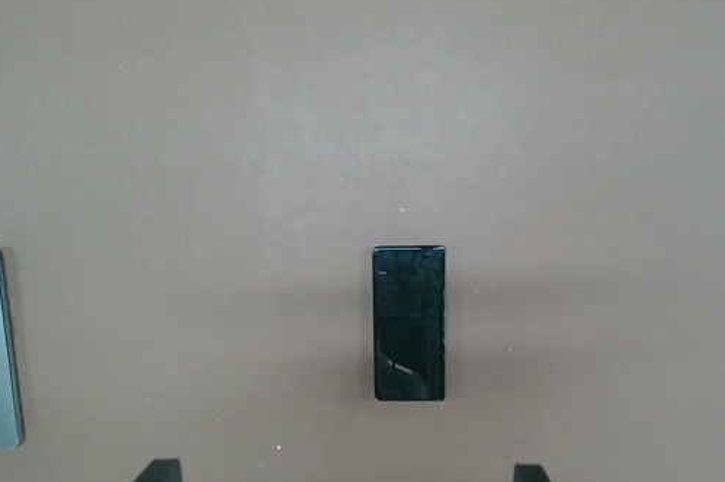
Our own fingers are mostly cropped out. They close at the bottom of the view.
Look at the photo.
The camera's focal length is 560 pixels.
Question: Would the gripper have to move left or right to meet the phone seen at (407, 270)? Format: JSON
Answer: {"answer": "right"}

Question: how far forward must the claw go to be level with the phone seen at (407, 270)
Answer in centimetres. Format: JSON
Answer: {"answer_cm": 39.2}

